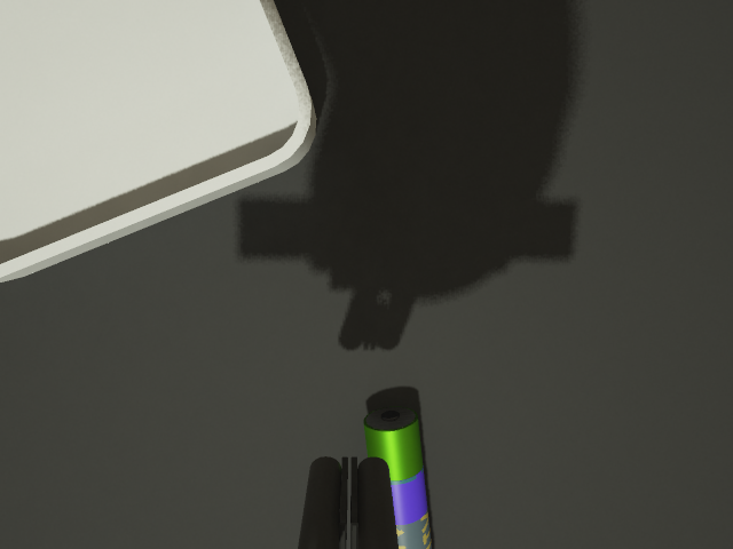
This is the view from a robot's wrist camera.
Input: For the log: distance between the battery located at 406,470 and the tray located at 136,117? [centimeters] Round it. Digits only.
Output: 16
Input: Guess how far pixel 646,373 is from the lens. [centimeters] Round it. Digits only.
Output: 21
Input: Where along the depth axis is pixel 331,215, counting from the camera? [centimeters] Round it. Digits only.
Output: 19
Input: how far pixel 136,472 from pixel 331,215
[centimeters] Round it. Digits only.
Output: 13
Input: From where this photo was taken, how far away is pixel 4,448? [centimeters] Round it. Digits only.
Output: 20
Input: Depth of the battery located at 406,470 from the viewer? [centimeters] Round it. Digits only.
Output: 19
Input: distance from pixel 255,235 to pixel 4,448? [centimeters] Round it. Digits only.
Output: 13
